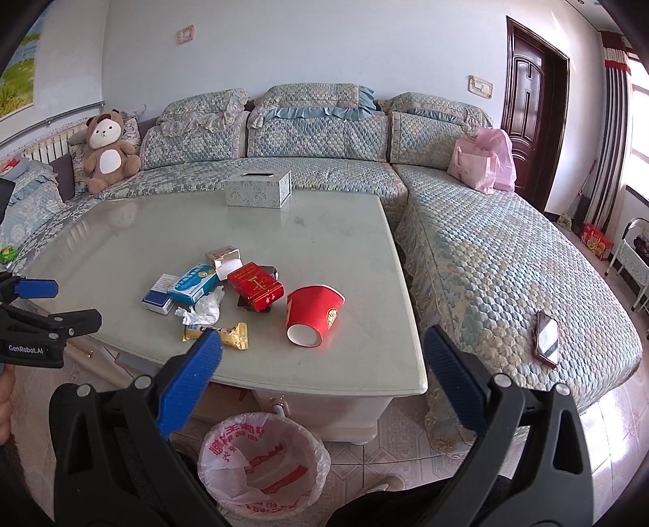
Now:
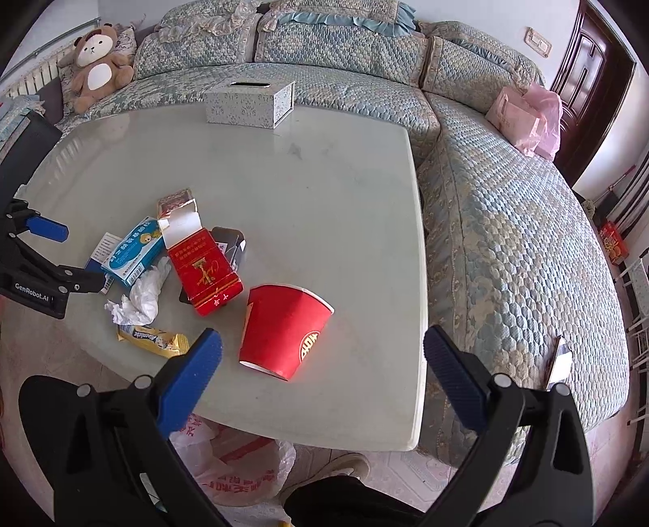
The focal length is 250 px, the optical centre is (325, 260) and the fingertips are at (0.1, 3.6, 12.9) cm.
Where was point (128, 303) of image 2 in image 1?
[194, 311]
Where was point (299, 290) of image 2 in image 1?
[321, 286]
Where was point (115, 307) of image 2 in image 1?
[185, 313]
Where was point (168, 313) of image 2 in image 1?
[228, 314]
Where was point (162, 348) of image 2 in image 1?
[226, 334]
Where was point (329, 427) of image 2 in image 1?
[356, 378]
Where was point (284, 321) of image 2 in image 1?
[314, 301]
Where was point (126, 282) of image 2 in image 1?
[192, 298]
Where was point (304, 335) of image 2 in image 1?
[328, 310]
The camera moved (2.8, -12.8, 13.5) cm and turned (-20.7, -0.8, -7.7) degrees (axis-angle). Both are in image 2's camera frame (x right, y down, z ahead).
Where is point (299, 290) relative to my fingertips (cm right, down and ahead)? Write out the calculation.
In image 1: (321, 286)
Lens distortion: small
Corrected for the turn = (321, 286) rotated by (20.7, 0.8, 7.7) degrees = (327, 194)
Shift in y = 194 − 290 = -96 px
Pixels from centre = 194 − 260 = -66 px
Depth = (focal length × move down − pixels from centre × move ahead) ÷ shift = (250 × (-12.8) − (-66) × 13.5) ÷ (-96) = (-3200 − (-891)) ÷ (-96) = -2309 ÷ (-96) = 24.1 cm
Right of the camera ≈ -2.4 cm
Down from the camera ≈ 3.0 cm
From the fingertips = (right, down, depth) − fingertips = (-2.4, 3.0, 24.1) − (0.1, 3.6, 12.9) = (-2.5, -0.6, 11.2) cm
Between the fingers? no
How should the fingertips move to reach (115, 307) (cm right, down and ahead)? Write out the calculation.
In image 1: (185, 313)
Lens distortion: too large to triangulate
Depth ≈ 20.7 cm
Right of the camera ≈ -24.0 cm
Down from the camera ≈ 5.5 cm
From the fingertips = (right, down, depth) − fingertips = (-24.0, 5.5, 20.7) − (0.1, 3.6, 12.9) = (-24.1, 1.9, 7.8) cm
Between the fingers? no
